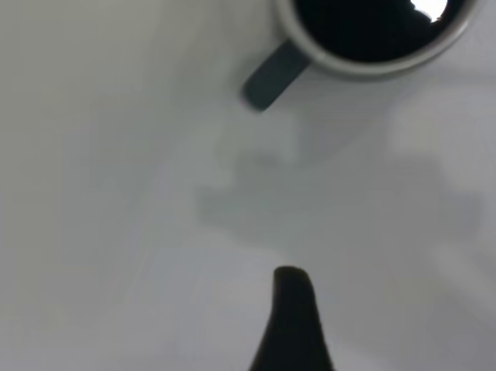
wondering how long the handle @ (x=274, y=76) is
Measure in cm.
4.0cm
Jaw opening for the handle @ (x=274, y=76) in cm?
1.9cm
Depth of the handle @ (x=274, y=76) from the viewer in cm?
30.2cm
